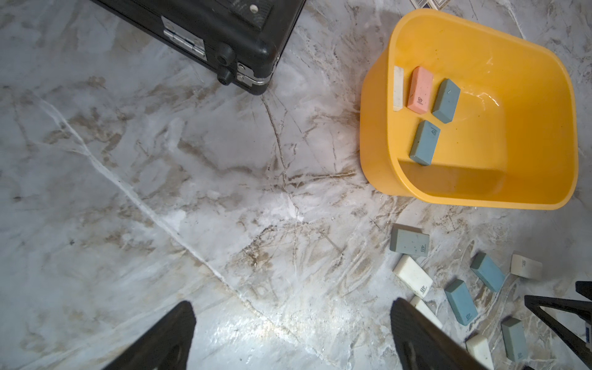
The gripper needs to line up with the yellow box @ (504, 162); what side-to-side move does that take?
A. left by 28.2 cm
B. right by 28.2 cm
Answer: B
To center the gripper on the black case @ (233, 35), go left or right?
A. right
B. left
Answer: B
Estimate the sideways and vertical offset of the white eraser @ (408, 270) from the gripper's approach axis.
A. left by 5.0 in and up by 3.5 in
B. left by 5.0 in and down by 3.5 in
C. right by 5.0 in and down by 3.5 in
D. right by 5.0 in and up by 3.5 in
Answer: C
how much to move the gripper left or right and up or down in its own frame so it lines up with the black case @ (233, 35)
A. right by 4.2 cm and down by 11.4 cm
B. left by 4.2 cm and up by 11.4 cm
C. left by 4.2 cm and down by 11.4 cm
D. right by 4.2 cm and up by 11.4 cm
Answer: B
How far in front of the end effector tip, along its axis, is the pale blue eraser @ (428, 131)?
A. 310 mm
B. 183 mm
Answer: B
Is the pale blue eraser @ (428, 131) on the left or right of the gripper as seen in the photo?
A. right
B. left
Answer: A
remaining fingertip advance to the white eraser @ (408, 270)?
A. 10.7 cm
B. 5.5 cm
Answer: A
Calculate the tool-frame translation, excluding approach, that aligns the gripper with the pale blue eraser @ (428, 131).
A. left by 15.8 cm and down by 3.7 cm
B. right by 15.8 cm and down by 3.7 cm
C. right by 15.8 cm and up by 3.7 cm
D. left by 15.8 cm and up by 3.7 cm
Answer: C
